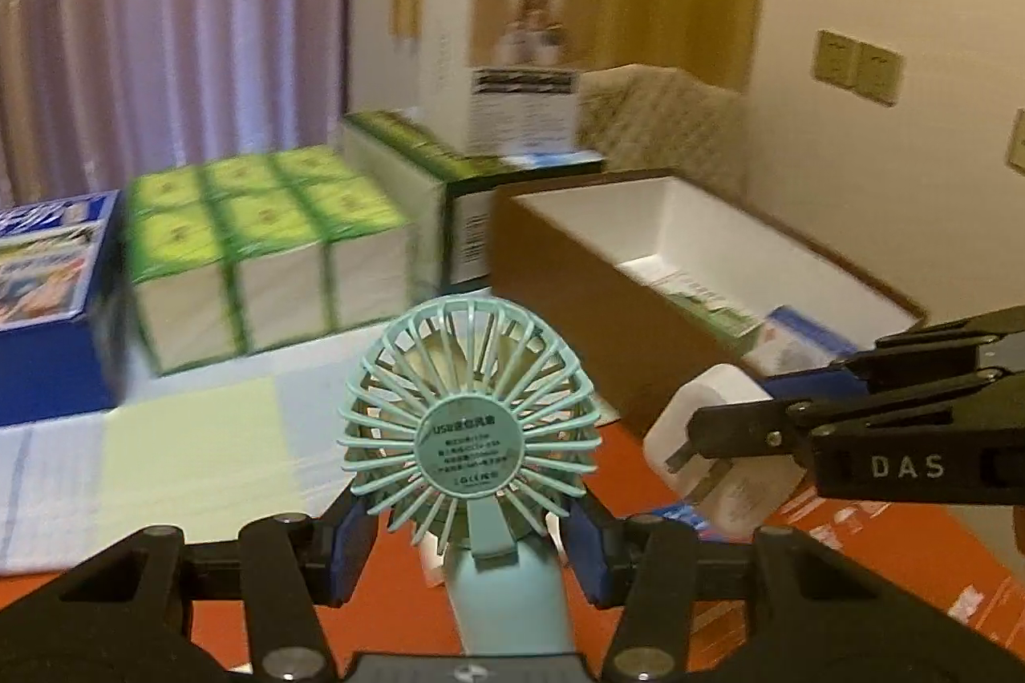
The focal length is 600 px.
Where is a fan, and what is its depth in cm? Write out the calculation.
Position in the image: (469, 436)
Edge pixels: (345, 458), (583, 488)
Apparent span = √((583 - 345)² + (488 - 458)²) = 240 px
Real span ≈ 5.5 cm
Depth = focal length · real span / apparent span = 600 · 5.5 / 240 = 13.8 cm
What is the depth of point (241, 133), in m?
1.344
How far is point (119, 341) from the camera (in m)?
0.465
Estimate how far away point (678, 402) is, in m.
0.211
